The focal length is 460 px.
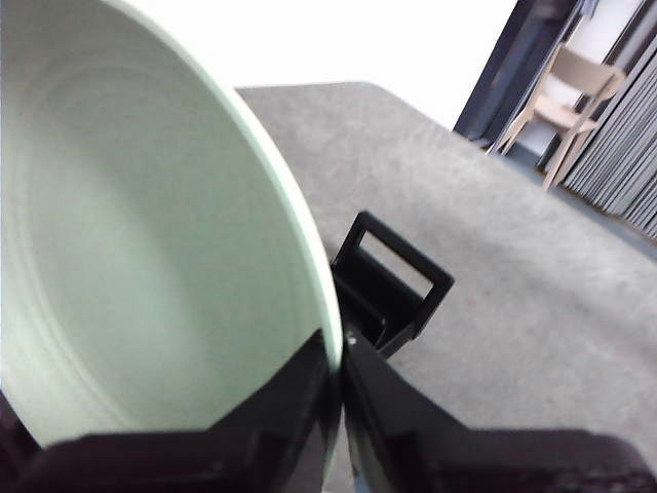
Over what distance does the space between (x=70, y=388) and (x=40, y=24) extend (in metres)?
0.142

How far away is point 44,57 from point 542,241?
2.401ft

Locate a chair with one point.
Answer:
(559, 92)

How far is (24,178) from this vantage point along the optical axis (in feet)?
0.573

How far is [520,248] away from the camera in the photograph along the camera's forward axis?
2.310 ft

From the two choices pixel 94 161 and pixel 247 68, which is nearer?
pixel 94 161

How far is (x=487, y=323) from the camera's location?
0.536 metres

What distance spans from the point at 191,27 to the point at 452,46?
850 millimetres

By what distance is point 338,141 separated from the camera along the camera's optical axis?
0.773 meters

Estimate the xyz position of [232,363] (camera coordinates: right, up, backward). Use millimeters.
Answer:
(-37, -41, -166)

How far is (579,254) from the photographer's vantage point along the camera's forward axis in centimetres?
75.6

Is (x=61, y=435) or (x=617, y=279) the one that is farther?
(x=617, y=279)

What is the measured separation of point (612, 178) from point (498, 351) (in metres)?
3.011

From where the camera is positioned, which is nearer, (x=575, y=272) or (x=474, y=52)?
(x=575, y=272)

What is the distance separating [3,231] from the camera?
185mm

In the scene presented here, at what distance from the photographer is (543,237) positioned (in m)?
0.755

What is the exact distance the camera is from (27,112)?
6.33 inches

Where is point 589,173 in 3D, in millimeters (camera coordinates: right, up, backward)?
(1664, 487, -3079)
